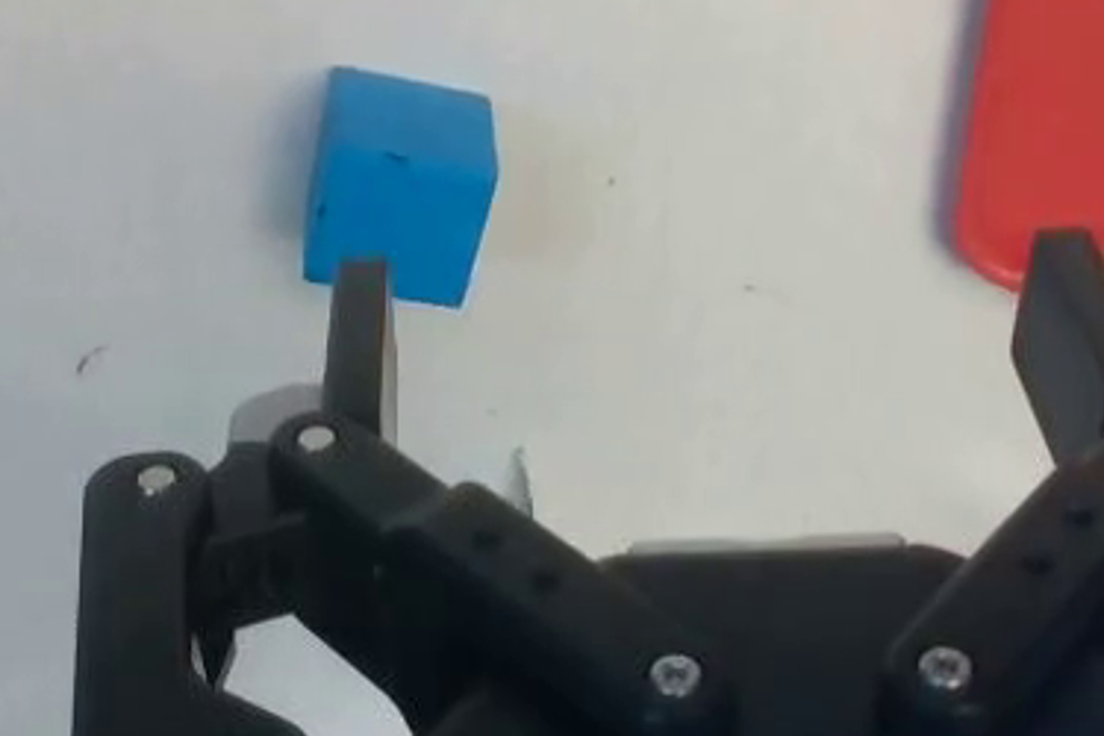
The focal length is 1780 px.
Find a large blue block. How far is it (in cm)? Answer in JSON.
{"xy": [401, 192], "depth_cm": 51.7}
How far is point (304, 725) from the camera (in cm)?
73.5
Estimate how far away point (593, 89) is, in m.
0.552
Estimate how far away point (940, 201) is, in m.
0.579
